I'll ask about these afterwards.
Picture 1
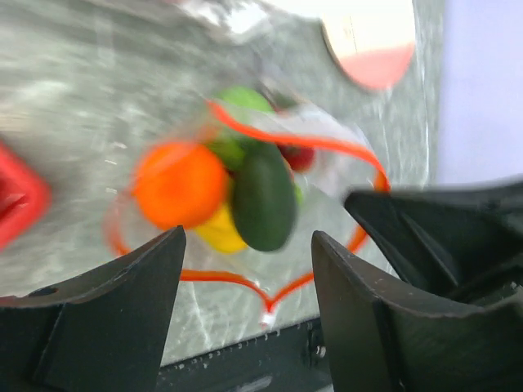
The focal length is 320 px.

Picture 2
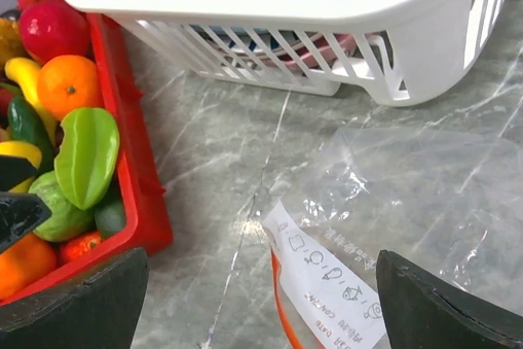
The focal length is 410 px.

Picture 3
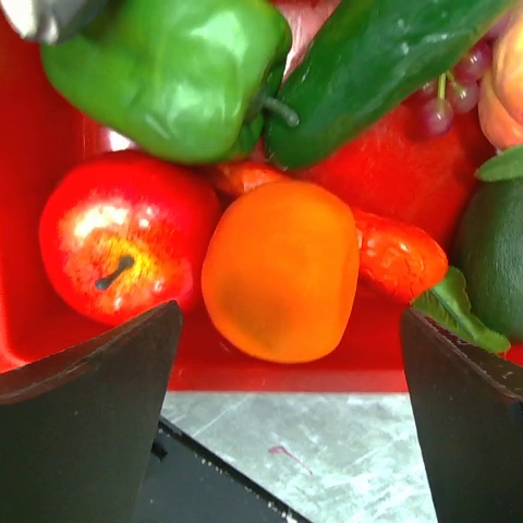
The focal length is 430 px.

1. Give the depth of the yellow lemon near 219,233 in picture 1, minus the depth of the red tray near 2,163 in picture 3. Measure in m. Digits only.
0.144
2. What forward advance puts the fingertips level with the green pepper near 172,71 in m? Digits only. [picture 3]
0.061
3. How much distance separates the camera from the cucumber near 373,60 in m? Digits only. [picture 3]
0.160
